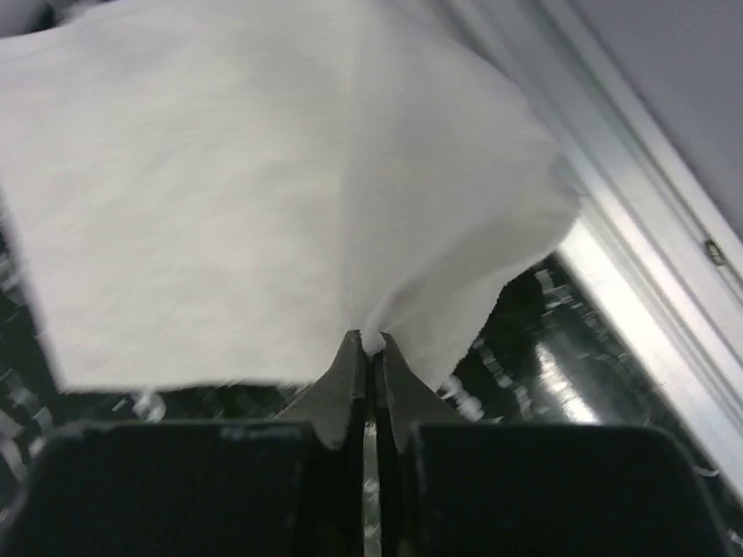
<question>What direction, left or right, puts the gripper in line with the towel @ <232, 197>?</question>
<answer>left</answer>
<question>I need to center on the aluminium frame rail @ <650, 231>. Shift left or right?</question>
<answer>right</answer>
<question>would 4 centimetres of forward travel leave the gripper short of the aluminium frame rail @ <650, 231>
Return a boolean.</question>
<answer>true</answer>
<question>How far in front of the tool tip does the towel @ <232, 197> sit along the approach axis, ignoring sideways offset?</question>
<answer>about 9.4 centimetres</answer>
